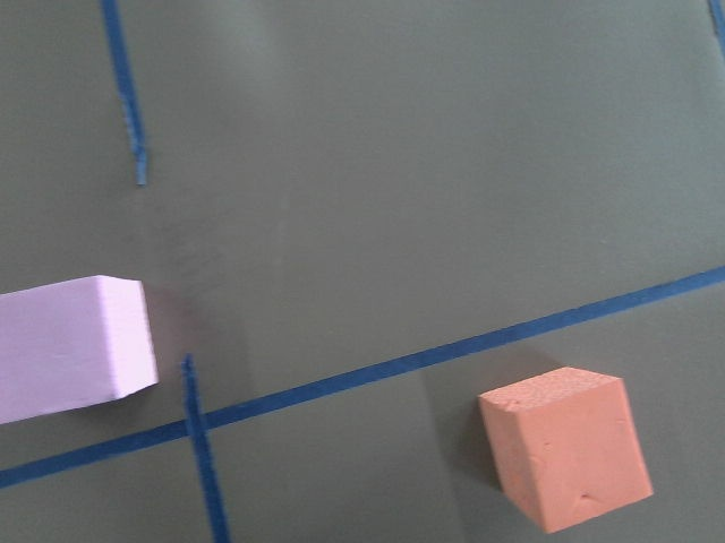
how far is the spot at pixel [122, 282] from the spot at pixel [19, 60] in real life Approx. 15.6 cm.
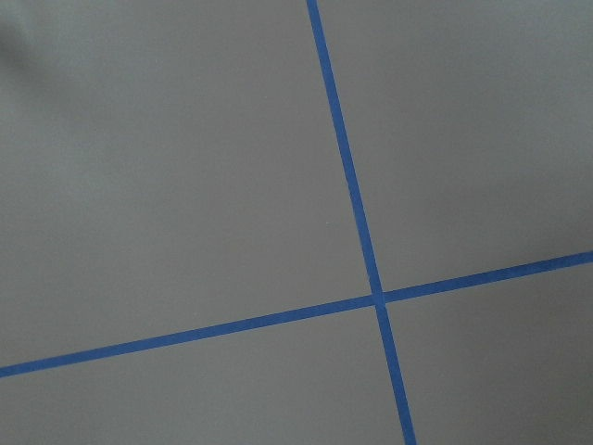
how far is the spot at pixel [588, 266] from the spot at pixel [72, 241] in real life Approx. 48.5 cm.
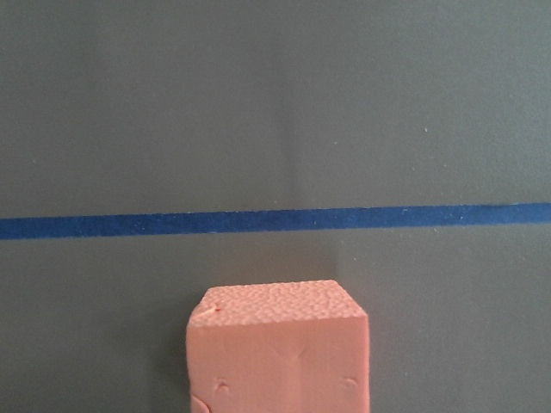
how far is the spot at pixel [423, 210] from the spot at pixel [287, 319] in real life Approx. 9.5 cm.
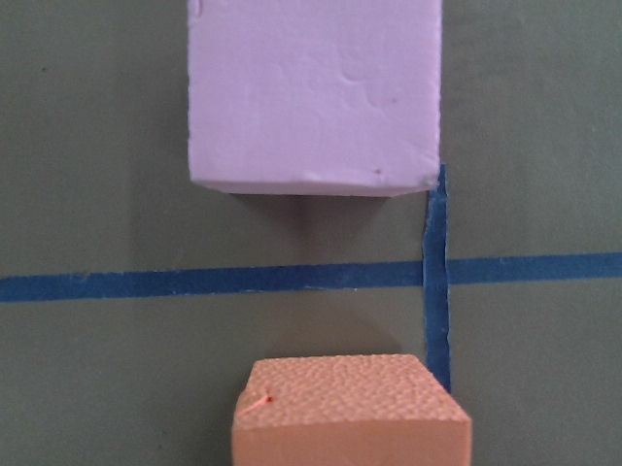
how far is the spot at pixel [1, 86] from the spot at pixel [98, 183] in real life Approx. 5.0 cm.
